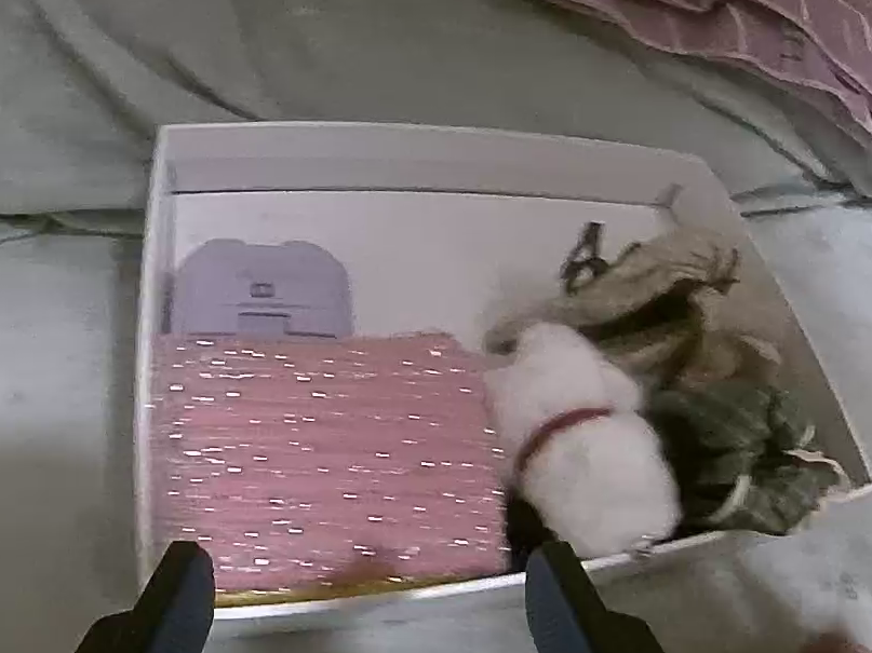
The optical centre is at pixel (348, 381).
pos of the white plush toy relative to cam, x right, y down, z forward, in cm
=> (6.3, 1.7, 18.2)
